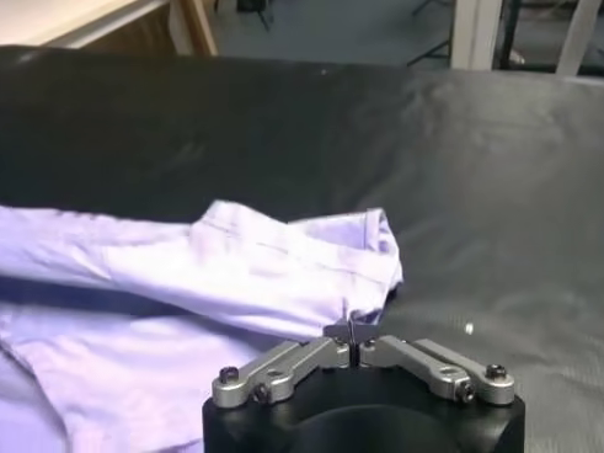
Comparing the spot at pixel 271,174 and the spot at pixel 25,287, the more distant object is the spot at pixel 271,174.
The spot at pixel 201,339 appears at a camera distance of 280 millimetres.
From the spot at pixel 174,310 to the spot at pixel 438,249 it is 196 millimetres.
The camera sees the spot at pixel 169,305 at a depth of 293 millimetres.
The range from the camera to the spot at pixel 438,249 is 297 millimetres.
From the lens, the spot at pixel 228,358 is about 271 millimetres away.
